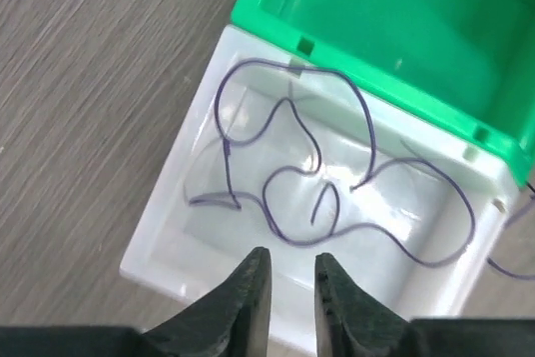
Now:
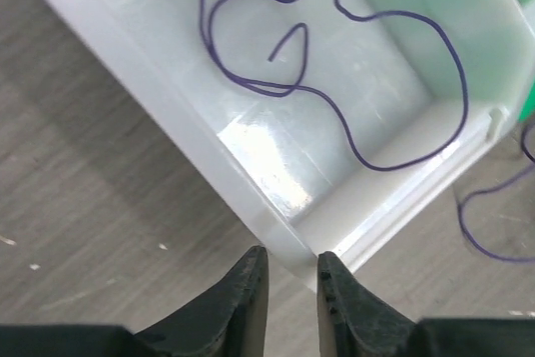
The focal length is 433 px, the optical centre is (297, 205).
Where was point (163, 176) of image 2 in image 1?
hidden
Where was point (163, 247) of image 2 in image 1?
hidden
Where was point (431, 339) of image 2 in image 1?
on the gripper
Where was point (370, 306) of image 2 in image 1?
on the gripper
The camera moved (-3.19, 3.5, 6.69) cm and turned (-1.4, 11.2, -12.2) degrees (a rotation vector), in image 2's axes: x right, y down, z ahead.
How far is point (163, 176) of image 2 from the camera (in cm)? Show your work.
Match in image 1: hidden, so can't triangulate
Estimated depth ≈ 19.7 cm
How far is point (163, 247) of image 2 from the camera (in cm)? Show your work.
Match in image 1: hidden, so can't triangulate
Estimated depth ≈ 20.2 cm
